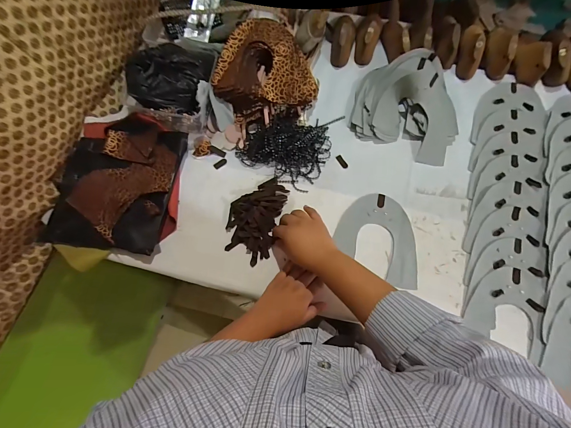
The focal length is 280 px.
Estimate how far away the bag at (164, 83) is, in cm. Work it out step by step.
Edges: (125, 72), (211, 72)
Real span: about 16.1 cm
Span in the image = 211 - 125 = 86 px
Depth = focal length * real span / span in the image = 280 * 16.1 / 86 = 52.4 cm
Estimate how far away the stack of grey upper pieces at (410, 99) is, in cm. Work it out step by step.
Edges: (422, 48), (422, 164)
Real span: about 22.8 cm
Span in the image = 164 - 48 = 116 px
Depth = focal length * real span / span in the image = 280 * 22.8 / 116 = 55.0 cm
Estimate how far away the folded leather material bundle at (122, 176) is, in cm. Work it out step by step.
Edges: (137, 114), (95, 249)
Real span: about 26.5 cm
Span in the image = sqrt((137 - 95)^2 + (249 - 114)^2) = 141 px
Depth = focal length * real span / span in the image = 280 * 26.5 / 141 = 52.6 cm
